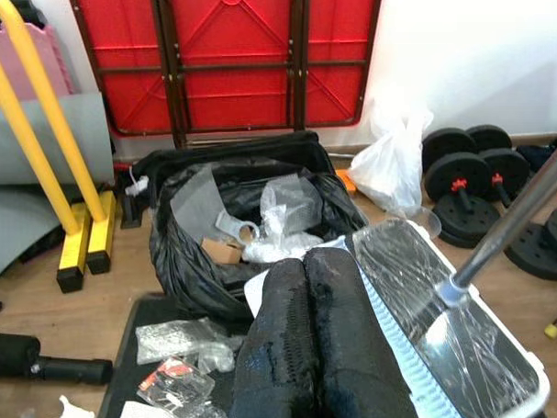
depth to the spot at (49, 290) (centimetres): 103.7
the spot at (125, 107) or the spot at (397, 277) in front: spot at (397, 277)
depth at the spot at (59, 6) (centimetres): 104.2
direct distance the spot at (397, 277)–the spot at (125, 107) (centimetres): 105.0
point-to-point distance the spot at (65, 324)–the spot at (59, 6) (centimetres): 86.7
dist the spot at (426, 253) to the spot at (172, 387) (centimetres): 63.0
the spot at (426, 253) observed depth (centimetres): 48.1
